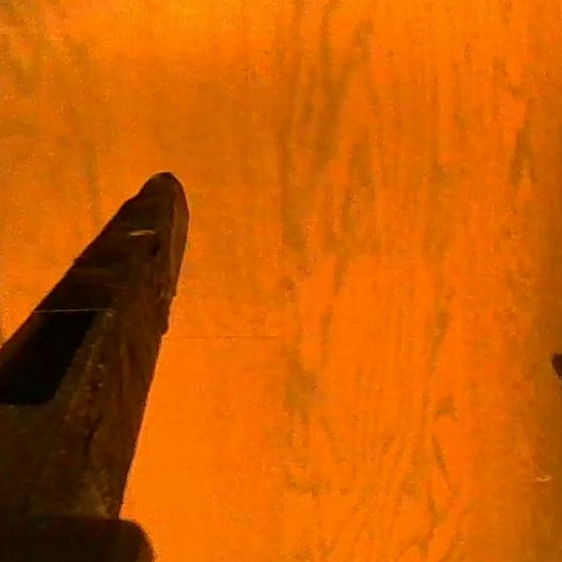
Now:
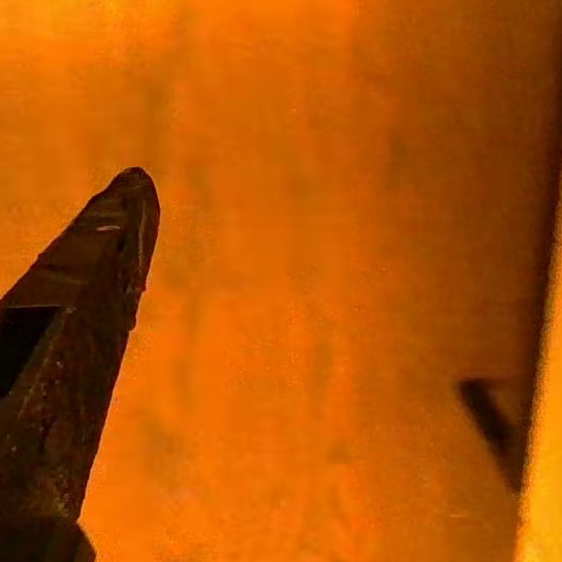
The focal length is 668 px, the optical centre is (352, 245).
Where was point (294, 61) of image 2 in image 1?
[446, 70]
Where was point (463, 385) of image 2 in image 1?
[558, 358]
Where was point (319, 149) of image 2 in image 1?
[458, 143]
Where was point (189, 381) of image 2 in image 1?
[330, 330]
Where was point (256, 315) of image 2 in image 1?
[391, 278]
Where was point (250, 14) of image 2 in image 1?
[416, 31]
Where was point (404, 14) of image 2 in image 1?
[538, 37]
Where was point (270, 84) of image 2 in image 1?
[425, 87]
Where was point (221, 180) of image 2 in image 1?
[377, 163]
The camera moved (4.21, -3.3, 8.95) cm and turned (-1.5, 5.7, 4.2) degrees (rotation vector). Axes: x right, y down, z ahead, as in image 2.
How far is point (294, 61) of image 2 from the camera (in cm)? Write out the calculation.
Match in image 1: (446, 70)
Lens distortion: small
Corrected for the turn = (446, 70) rotated by (1.5, -5.7, -4.2) degrees = (366, 49)
Shift in x = 366 − 294 = 72 px
Pixels from centre = 366 − 352 = 14 px
Depth = (focal length × move right − pixels from centre × move ahead) / shift = (668 × 4.21 − 14 × 8.95) / 72 = (2812.28 − 125.3) / 72 = 2686.98 / 72 = 37.3 cm
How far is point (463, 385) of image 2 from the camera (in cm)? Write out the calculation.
Match in image 1: (558, 358)
Lens distortion: small
Corrected for the turn = (558, 358) rotated by (1.5, -5.7, -4.2) degrees = (493, 325)
Shift in y = 325 − 385 = -60 px
Pixels from centre = 325 − 245 = 80 px
Depth = (focal length × move down − pixels from centre × move ahead) / shift = (668 × (-3.3) − 80 × 8.95) / (-60) = (-2204.4 − 716) / (-60) = -2920.4 / (-60) = 48.7 cm
